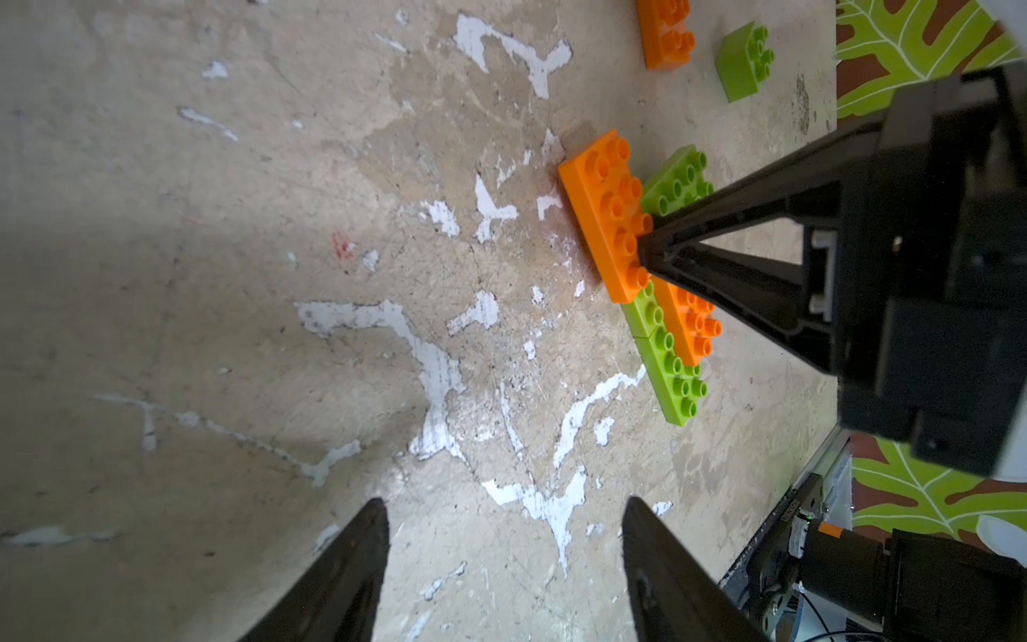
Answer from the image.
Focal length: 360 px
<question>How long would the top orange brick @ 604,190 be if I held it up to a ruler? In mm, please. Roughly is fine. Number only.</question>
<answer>62</answer>
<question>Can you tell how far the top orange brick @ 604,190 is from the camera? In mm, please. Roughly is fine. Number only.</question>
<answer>150</answer>
